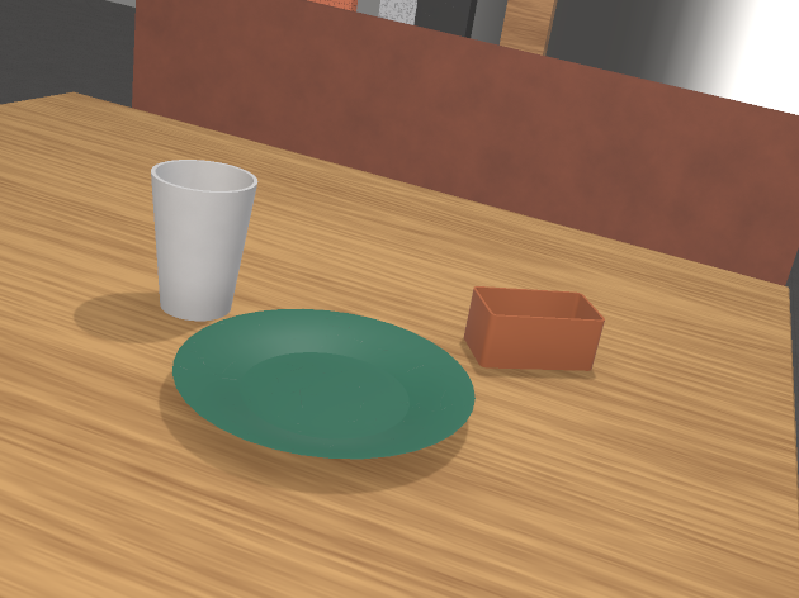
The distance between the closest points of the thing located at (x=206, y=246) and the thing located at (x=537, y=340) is 18.3 cm.
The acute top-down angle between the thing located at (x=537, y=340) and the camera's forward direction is 74 degrees.
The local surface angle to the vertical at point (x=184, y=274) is 6 degrees.
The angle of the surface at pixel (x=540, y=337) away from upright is 0 degrees.
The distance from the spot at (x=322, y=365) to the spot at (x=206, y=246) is 12.2 cm.
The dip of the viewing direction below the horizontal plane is 24 degrees.
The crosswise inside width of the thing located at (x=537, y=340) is 5.1 cm.
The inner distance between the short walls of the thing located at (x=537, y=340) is 9.4 cm.
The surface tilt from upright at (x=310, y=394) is 90 degrees.
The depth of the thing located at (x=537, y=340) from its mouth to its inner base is 4.3 cm.
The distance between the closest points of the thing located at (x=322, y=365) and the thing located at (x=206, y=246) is 3.0 cm.
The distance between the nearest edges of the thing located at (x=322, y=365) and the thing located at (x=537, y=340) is 3.7 cm.
